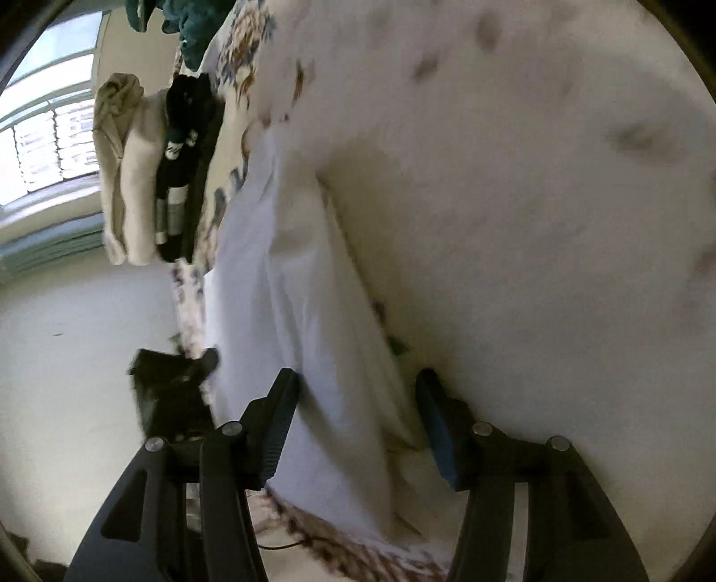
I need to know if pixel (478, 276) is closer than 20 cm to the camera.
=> yes
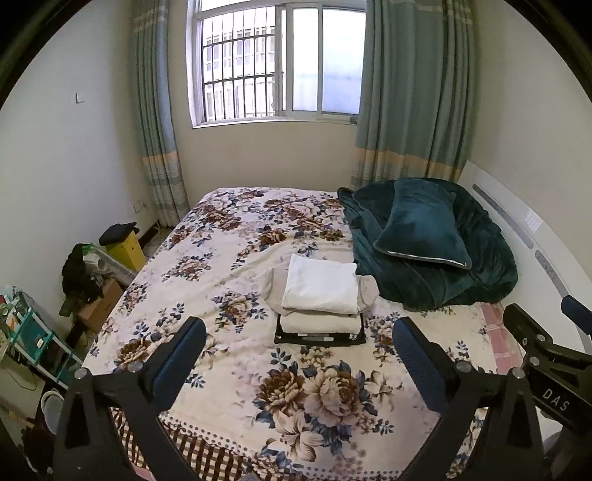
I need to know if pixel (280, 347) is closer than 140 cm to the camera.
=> yes
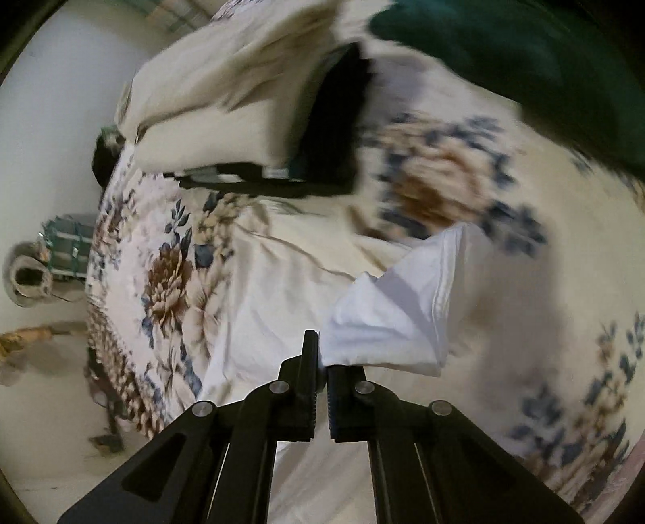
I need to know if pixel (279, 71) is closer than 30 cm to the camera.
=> yes
